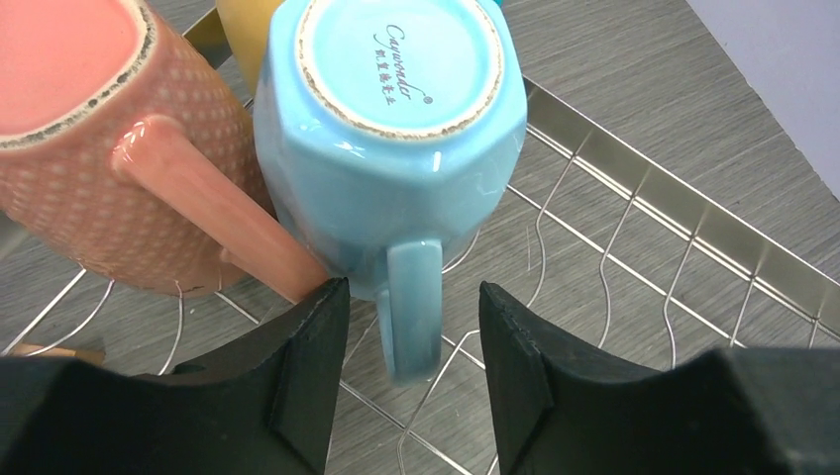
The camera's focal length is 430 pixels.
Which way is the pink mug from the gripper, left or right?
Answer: left
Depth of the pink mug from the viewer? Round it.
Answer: 10 cm
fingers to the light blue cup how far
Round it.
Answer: 7 cm
